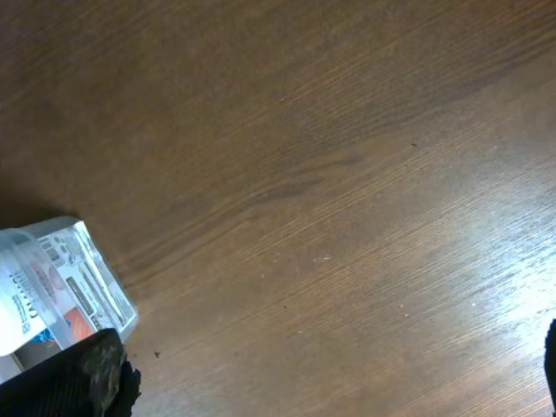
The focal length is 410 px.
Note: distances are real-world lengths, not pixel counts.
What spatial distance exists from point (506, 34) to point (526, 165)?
105 millimetres

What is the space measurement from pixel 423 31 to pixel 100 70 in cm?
25.3

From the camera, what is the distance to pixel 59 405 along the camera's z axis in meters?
0.08

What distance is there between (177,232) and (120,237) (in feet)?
0.16

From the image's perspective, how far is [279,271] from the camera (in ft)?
1.15

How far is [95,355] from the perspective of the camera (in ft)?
0.29

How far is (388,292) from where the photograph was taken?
0.34m

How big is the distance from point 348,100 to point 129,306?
0.25 metres

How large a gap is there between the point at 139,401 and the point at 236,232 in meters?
0.19

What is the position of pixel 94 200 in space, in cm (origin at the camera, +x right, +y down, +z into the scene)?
(-15.1, -0.6, 35.3)

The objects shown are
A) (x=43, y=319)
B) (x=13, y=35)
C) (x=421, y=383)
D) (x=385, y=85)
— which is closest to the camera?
(x=43, y=319)

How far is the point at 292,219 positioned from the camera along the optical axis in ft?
1.11

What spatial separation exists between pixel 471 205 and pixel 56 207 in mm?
345

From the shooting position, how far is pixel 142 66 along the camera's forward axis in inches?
12.86

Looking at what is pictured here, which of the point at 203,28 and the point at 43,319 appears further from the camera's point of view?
the point at 203,28

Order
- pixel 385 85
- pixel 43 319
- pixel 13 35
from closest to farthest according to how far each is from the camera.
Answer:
1. pixel 43 319
2. pixel 385 85
3. pixel 13 35

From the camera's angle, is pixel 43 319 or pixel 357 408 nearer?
pixel 43 319

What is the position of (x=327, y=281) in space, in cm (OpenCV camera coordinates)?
(4.3, 6.2, 34.8)

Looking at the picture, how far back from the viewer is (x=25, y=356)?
38.7 cm

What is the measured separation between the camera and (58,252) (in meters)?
0.30

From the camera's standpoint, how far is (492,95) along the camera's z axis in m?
0.30

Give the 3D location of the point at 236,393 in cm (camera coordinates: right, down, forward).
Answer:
(-3.7, 16.9, 37.8)

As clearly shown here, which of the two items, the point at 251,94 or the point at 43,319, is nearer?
the point at 43,319
